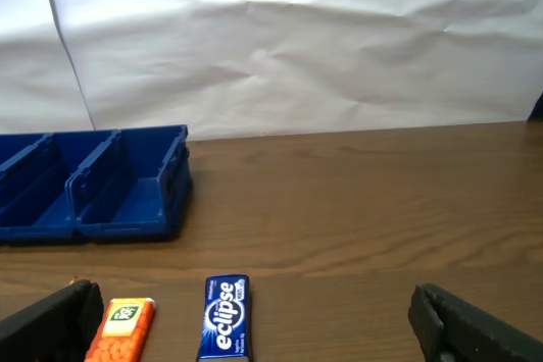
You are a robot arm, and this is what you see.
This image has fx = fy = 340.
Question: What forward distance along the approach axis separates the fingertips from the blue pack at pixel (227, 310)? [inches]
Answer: Close to 4.3 inches.

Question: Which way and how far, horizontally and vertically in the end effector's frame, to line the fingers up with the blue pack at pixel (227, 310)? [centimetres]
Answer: It's 2.7 centimetres to the left and 14.1 centimetres down in the gripper's frame.

